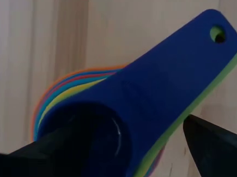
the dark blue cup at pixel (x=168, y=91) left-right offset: 11mm right
